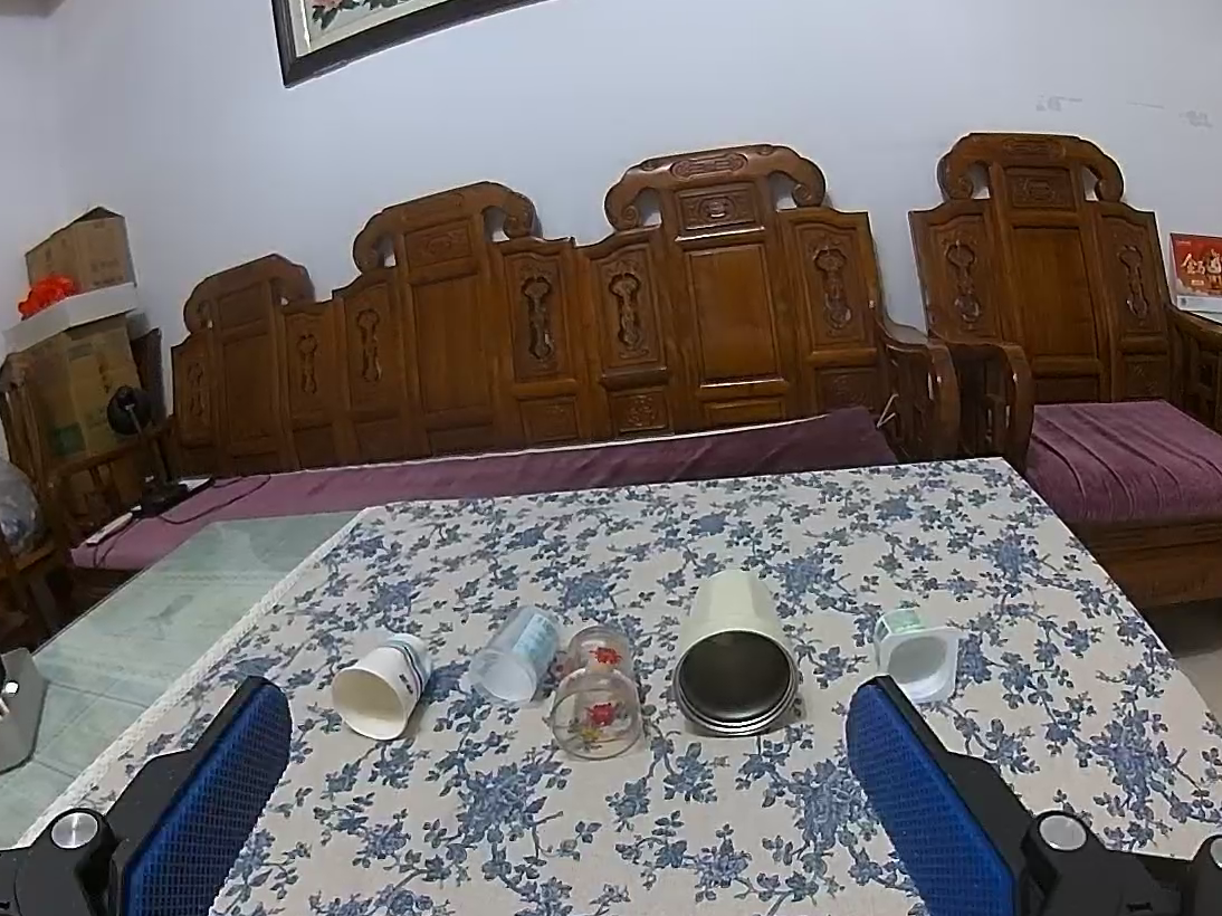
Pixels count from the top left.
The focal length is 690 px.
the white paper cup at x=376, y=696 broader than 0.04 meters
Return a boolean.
True
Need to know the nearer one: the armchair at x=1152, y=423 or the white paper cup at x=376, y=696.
The white paper cup
